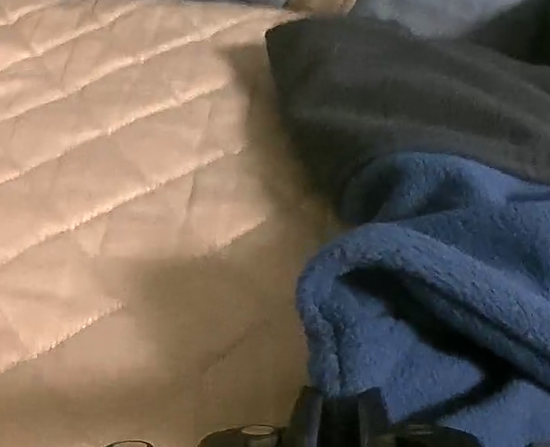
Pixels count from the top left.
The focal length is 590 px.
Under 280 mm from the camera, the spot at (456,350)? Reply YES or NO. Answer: YES
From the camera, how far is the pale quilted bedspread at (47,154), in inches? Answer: Looks like 9.8 in.
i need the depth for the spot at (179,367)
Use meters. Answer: Somewhere near 0.198 m.
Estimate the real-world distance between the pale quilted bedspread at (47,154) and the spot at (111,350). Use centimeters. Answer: It's about 10.3 cm.
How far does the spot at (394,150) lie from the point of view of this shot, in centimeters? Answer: That's 22.0 cm.
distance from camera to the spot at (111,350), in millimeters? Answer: Around 197 mm.
